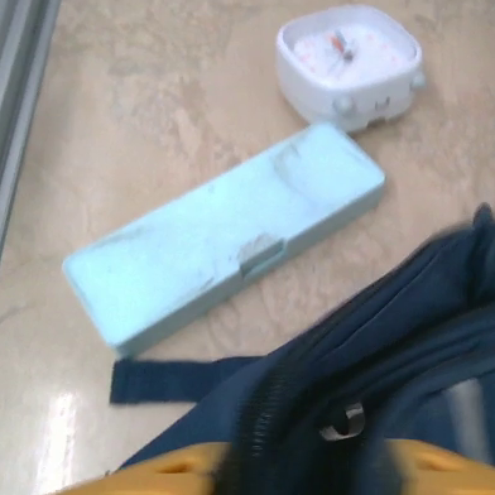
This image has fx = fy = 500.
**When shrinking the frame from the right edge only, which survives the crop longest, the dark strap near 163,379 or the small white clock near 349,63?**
the dark strap

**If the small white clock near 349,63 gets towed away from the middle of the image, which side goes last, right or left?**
left

